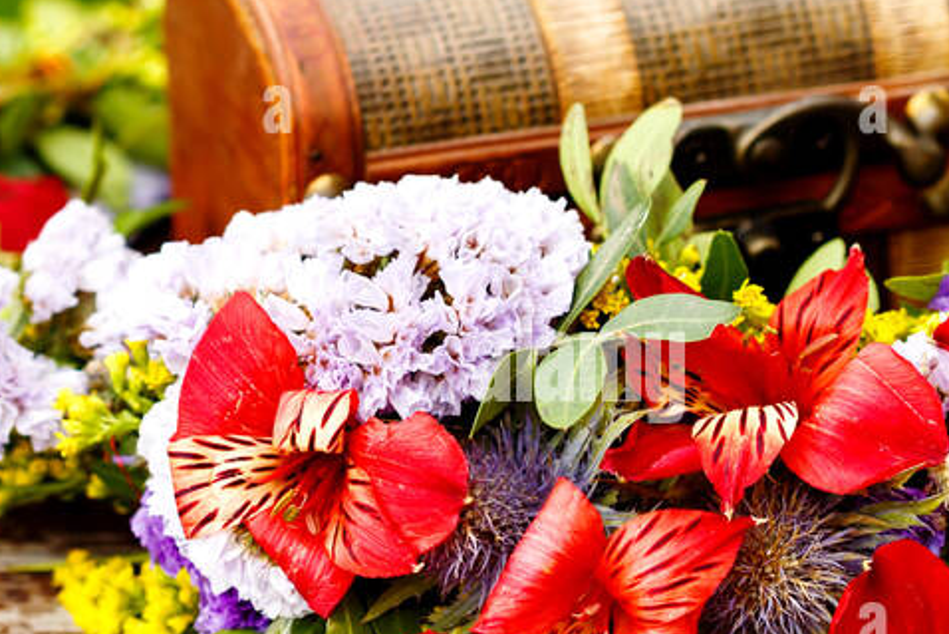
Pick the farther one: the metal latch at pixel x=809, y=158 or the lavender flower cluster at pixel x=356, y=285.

The metal latch

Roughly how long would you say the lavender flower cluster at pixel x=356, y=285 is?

Roughly 3.2in

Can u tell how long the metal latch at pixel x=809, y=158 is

Roughly 1.8in

